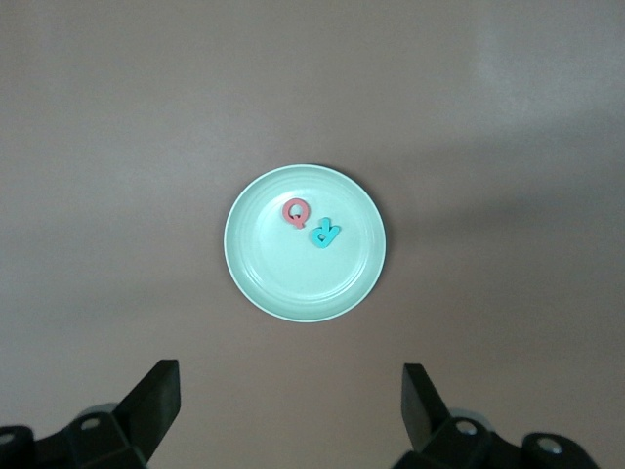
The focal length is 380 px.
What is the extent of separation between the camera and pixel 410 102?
0.449 m

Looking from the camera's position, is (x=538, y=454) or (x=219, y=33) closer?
(x=538, y=454)

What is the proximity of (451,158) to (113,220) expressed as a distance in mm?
441

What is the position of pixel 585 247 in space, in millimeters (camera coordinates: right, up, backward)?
(341, -11, -474)

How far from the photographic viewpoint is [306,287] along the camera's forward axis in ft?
1.631

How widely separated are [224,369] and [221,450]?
0.136 metres

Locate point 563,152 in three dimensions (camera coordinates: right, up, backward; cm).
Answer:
(29.9, 10.3, -45.2)

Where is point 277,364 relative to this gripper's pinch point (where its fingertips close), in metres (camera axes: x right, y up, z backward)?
(-0.043, -0.115, -0.366)

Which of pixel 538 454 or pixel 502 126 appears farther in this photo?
pixel 502 126

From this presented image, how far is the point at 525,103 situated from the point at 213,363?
1.727 feet

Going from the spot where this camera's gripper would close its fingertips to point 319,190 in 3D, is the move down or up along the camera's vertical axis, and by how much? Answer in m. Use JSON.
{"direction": "up", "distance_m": 0.122}

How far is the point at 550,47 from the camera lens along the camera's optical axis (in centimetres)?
42.9

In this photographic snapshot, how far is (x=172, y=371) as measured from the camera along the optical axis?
5.60 inches

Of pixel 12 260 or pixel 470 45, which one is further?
pixel 12 260

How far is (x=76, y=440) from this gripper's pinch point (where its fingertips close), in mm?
85

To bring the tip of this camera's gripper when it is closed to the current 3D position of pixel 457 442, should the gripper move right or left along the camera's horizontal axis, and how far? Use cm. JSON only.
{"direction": "right", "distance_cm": 4.8}

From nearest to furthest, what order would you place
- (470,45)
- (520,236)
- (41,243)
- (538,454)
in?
(538,454) < (470,45) < (520,236) < (41,243)

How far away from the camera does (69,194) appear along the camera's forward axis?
19.50 inches

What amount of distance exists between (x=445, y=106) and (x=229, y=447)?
1.844ft

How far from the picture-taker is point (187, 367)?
0.539 meters

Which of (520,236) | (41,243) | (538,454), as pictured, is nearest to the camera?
(538,454)

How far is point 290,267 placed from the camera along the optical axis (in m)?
0.494

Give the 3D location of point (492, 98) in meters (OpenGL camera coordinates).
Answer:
(0.209, 0.166, -0.444)

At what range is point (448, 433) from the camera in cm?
10.3

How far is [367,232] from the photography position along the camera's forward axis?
1.551 ft

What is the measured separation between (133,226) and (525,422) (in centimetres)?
60.5

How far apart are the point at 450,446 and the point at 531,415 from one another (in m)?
0.542
